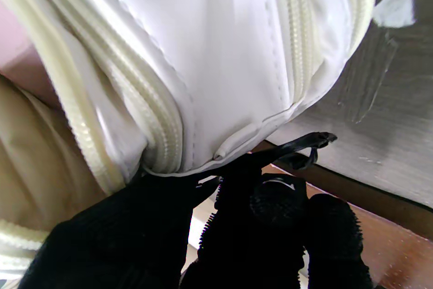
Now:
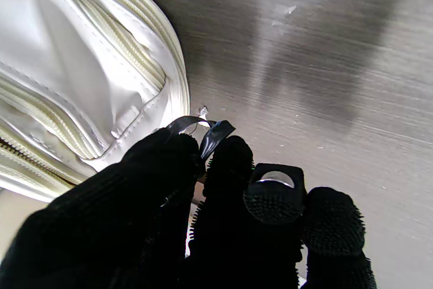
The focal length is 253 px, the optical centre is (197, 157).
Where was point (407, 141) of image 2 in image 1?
out of view
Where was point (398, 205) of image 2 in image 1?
out of view
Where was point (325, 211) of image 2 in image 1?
on the gripper
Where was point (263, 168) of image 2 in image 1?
on the gripper
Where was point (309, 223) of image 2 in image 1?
on the gripper
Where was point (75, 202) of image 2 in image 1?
on the gripper
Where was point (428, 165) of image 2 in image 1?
out of view
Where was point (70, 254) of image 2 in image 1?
on the gripper
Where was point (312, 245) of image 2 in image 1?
on the gripper
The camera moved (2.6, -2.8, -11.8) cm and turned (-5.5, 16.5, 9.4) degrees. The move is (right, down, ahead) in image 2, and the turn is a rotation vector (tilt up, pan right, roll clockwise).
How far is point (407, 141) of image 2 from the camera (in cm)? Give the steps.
Match in image 1: out of view, so can't triangulate
Estimated depth ≈ 10.9 cm
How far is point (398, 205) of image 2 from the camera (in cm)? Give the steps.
Match in image 1: out of view, so can't triangulate
Estimated depth ≈ 14.6 cm
